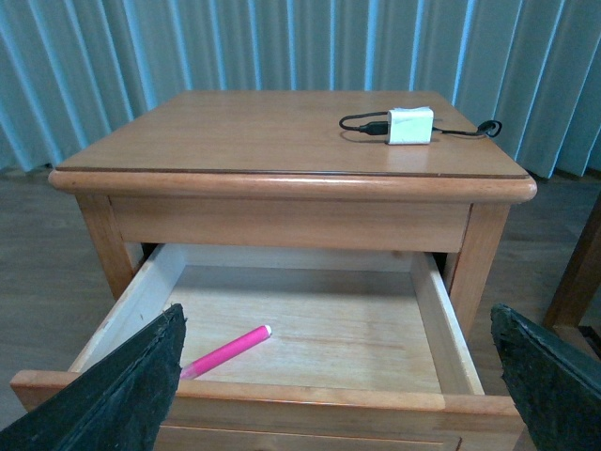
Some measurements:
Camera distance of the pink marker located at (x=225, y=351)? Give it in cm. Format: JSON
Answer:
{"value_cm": 41.3}
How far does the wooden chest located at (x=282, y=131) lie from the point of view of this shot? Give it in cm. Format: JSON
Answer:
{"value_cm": 47.4}
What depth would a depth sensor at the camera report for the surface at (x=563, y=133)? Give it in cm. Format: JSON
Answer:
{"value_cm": 138.4}
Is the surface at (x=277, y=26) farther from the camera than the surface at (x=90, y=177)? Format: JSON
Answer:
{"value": true}
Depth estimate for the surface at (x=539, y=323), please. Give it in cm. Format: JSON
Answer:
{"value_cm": 85.0}
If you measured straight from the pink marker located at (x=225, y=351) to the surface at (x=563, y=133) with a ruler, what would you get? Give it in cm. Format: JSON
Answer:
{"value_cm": 152.4}
